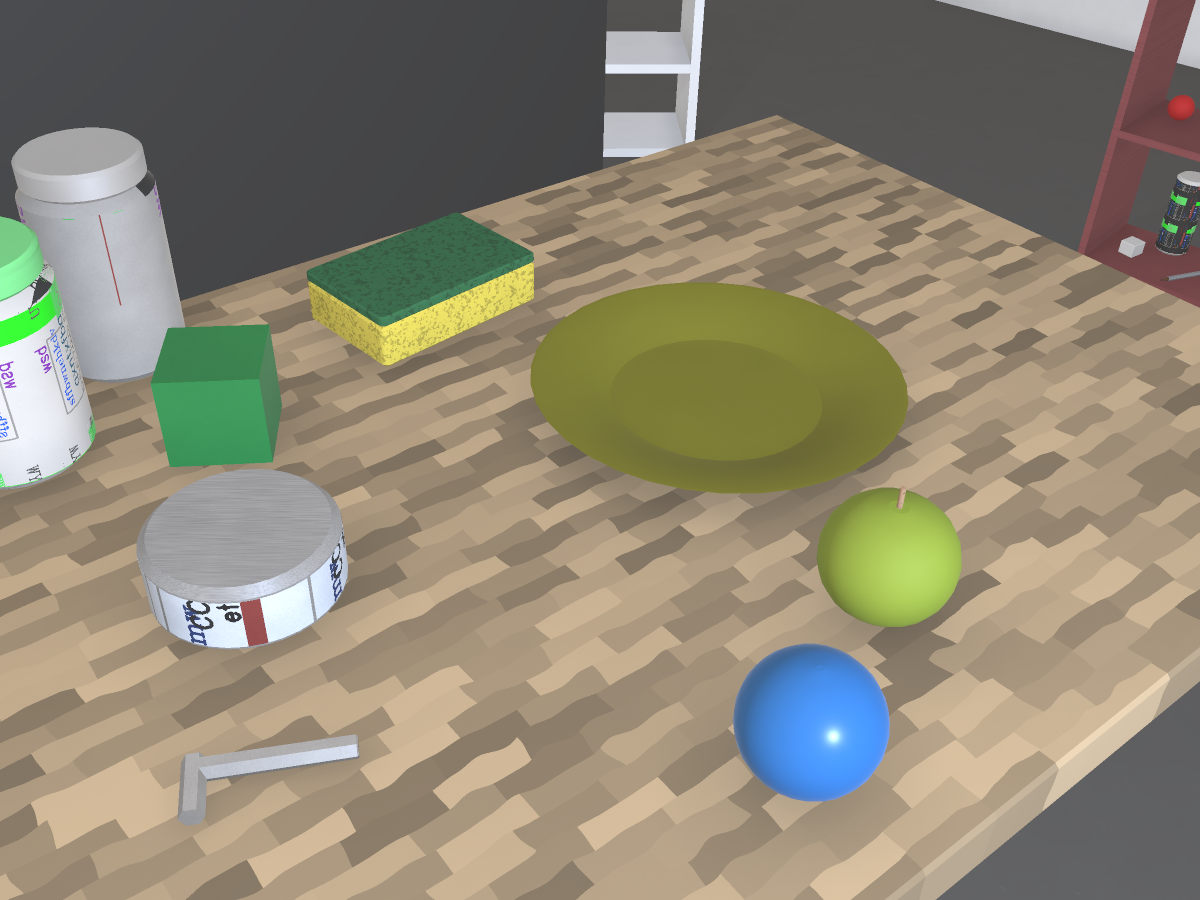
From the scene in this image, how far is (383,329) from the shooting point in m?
0.677

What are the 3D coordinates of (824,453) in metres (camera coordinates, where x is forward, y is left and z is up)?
(0.619, -0.111, -0.002)

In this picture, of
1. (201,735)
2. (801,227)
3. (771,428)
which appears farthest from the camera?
(801,227)

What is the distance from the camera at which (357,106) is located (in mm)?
1020

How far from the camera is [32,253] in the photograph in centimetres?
55.7

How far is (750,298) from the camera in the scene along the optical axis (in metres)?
0.732

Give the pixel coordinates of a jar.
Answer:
(102, 246)

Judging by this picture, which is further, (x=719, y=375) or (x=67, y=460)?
(x=719, y=375)

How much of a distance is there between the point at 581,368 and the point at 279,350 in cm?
17.2

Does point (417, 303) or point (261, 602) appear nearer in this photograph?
point (261, 602)

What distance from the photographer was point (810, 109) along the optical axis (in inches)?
104.09

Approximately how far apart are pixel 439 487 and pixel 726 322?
209 mm

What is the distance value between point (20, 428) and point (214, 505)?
0.371ft

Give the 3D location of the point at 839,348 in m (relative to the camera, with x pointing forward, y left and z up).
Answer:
(0.695, -0.133, 0.056)

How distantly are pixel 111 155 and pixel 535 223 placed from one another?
29.2 centimetres

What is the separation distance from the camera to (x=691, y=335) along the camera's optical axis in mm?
716

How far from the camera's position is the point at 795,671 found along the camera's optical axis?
44.4cm

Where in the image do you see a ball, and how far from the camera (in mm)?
[811,722], 433 mm

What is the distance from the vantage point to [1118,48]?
2.994 meters
